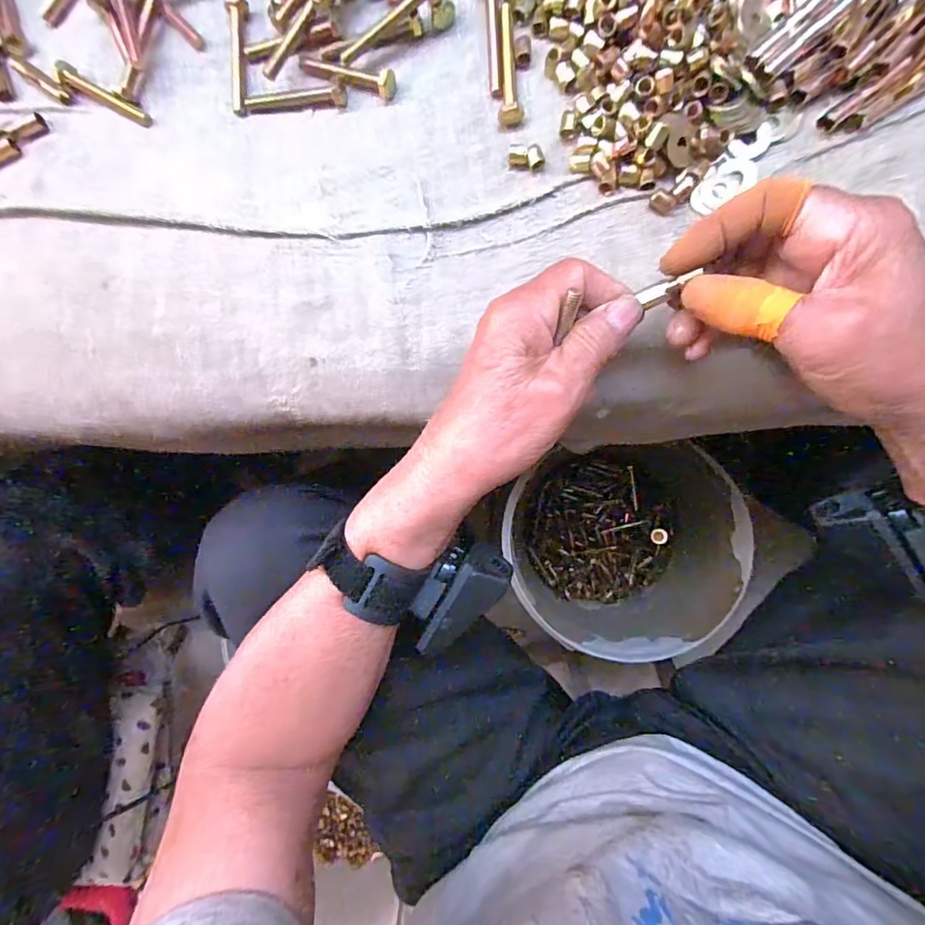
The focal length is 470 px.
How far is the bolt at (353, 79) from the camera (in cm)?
28.8
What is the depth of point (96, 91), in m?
0.303
